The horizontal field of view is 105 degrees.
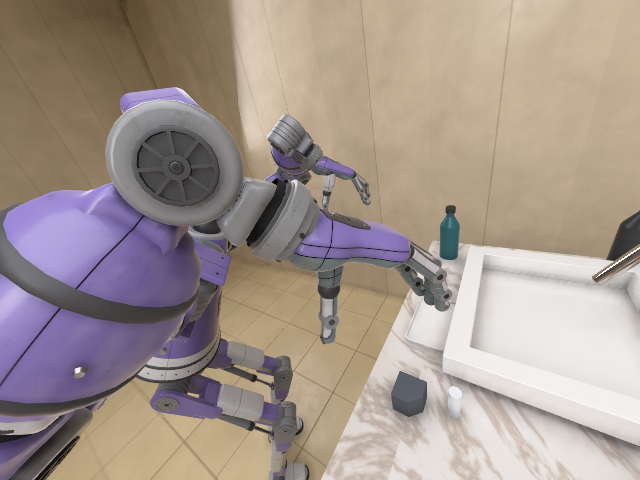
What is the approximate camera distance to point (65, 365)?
0.398 feet

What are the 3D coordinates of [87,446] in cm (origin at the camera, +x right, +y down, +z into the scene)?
(-134.5, 119.5, 141.4)

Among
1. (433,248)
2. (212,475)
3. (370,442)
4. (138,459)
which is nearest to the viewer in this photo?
(370,442)

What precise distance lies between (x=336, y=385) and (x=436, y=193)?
126.0 centimetres

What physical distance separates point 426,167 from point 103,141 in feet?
8.407

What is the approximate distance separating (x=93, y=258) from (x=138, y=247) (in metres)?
0.019

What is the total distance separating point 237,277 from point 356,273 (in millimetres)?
1387

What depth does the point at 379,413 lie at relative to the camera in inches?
17.97

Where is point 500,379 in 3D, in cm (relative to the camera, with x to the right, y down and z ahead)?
(30.9, 23.9, 41.8)

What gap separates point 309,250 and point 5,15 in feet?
9.564

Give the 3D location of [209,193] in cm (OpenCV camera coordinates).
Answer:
(-6.1, -2.6, 13.6)

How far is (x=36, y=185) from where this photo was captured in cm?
179.3

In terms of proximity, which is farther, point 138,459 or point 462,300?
point 138,459

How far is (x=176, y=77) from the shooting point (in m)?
2.120

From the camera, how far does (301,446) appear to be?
1.203 meters

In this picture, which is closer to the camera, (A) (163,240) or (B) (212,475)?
(A) (163,240)

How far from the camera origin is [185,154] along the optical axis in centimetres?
12.7

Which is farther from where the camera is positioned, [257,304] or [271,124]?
[257,304]

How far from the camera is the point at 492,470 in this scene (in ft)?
1.185

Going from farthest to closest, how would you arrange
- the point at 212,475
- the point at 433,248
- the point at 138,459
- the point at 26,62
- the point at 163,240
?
the point at 26,62, the point at 138,459, the point at 212,475, the point at 433,248, the point at 163,240

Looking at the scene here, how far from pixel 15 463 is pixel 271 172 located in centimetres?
203.2

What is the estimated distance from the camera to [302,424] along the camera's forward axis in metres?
1.272

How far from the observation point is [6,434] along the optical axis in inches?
5.71
